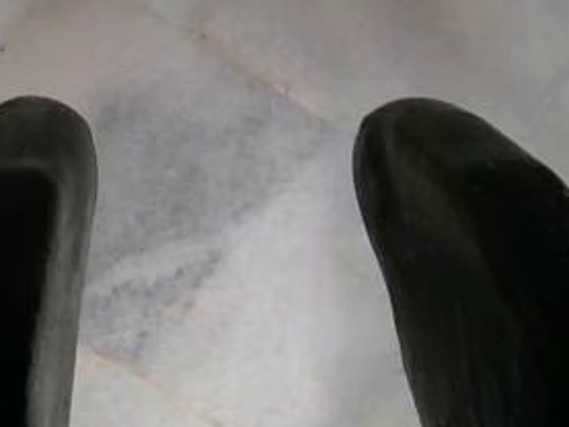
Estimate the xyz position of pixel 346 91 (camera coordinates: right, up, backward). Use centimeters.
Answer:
(4.7, 9.6, -65.8)

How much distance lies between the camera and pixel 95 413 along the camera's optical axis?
2.114 feet

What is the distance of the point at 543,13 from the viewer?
694mm

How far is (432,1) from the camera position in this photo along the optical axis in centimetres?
66.6

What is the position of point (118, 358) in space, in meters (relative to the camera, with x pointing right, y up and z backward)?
(-0.128, -0.110, -0.643)

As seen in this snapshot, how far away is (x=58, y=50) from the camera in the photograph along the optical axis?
59.4 centimetres

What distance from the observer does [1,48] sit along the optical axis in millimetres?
582

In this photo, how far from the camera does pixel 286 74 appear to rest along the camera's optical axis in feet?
2.111

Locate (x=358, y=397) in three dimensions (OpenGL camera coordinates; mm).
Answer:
(55, -143, -697)

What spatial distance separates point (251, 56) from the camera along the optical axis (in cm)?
63.4

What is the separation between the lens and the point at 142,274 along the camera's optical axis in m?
0.638

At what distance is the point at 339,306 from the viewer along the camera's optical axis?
26.86 inches

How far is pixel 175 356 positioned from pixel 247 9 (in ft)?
0.895
